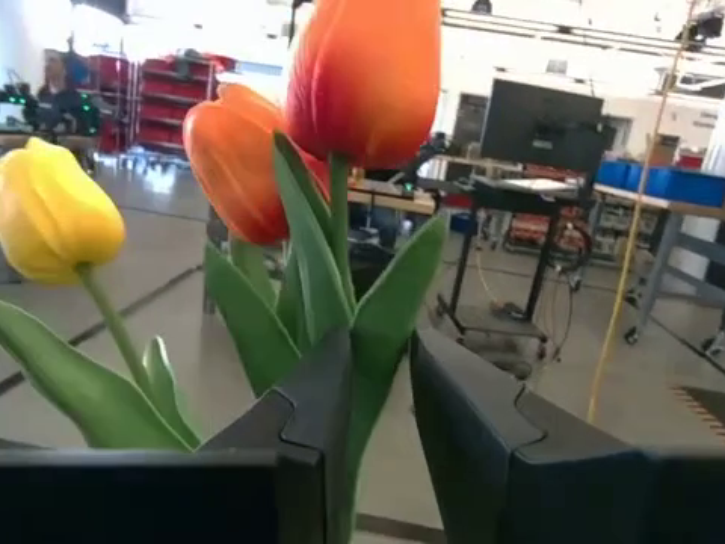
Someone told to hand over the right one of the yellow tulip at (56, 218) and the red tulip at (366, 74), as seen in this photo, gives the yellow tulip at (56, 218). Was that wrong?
Yes
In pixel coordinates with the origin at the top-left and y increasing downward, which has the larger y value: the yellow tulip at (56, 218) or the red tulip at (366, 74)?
The yellow tulip
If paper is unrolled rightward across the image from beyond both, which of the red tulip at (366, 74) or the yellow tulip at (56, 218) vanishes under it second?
The red tulip
